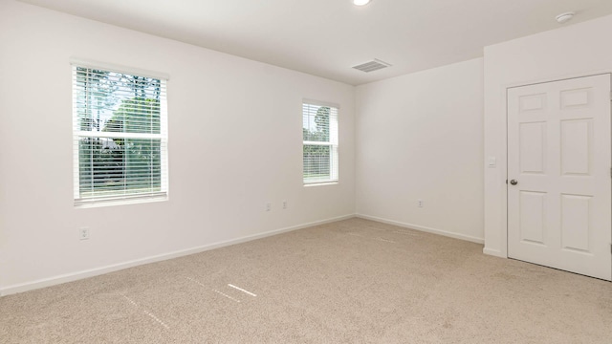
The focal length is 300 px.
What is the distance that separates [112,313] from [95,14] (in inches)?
104

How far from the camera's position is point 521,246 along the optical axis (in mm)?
3305

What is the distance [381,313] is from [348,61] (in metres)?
3.19

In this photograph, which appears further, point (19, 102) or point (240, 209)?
point (240, 209)

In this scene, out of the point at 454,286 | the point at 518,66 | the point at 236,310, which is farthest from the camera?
the point at 518,66

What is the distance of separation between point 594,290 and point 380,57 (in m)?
3.23

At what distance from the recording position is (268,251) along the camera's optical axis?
3.64 m

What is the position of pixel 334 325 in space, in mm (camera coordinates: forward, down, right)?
(2049, 1046, 192)

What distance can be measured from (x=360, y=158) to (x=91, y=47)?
4168mm

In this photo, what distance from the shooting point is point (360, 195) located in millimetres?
5578

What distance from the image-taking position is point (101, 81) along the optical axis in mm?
2967

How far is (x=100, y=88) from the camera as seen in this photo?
9.73 feet

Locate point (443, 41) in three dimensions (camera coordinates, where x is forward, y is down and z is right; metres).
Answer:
(3.38, -1.47, 1.54)

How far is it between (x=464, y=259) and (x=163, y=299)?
121 inches

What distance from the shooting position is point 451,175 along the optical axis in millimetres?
4301

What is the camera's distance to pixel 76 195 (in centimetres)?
285

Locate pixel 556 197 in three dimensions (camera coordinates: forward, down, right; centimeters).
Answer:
(304, 26, 253)

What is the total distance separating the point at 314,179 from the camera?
5055 millimetres

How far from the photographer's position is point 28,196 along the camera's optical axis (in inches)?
103

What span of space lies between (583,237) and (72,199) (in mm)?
4881

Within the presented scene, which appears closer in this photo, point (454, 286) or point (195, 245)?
point (454, 286)

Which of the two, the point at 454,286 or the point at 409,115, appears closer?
the point at 454,286

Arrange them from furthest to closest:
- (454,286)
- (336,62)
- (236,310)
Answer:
(336,62), (454,286), (236,310)
